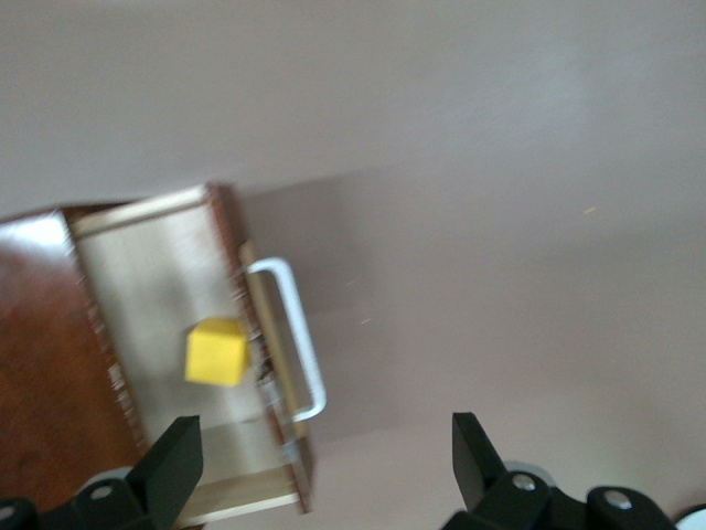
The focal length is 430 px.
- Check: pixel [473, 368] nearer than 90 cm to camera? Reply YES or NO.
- YES.
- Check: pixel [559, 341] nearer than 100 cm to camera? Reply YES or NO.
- YES.
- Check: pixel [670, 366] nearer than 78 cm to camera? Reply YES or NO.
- YES.
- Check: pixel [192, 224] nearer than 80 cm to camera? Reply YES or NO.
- YES.
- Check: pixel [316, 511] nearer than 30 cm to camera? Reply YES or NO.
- NO.
